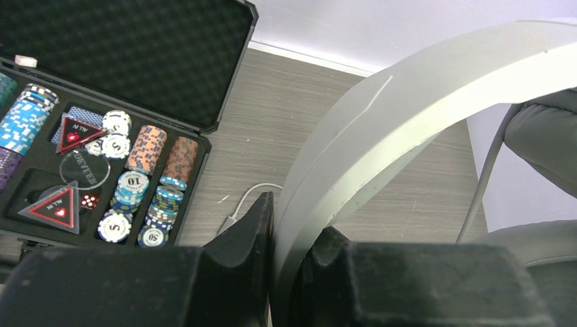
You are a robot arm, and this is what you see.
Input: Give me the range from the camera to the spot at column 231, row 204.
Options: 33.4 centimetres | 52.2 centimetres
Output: 52.2 centimetres
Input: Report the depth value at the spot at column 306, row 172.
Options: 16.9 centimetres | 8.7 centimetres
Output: 8.7 centimetres
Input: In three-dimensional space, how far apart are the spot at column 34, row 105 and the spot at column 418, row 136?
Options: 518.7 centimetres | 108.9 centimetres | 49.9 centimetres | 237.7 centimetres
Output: 49.9 centimetres
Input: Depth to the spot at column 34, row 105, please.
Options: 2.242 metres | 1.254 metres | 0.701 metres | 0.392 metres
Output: 0.392 metres
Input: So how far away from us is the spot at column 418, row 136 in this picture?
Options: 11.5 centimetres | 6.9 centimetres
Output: 6.9 centimetres
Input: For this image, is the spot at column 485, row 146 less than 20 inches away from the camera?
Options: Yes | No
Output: No
